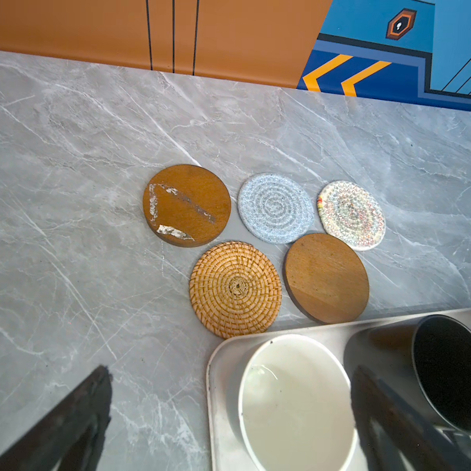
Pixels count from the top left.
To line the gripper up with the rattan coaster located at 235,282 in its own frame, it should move 0.2 inches right and 3.9 inches down.
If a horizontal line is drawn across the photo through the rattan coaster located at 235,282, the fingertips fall below it.
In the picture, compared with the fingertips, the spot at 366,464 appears lower.
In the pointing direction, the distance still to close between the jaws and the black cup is 4.9 inches.
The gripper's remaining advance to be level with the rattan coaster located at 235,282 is 7.4 inches.
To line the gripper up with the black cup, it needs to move 8.1 inches right.
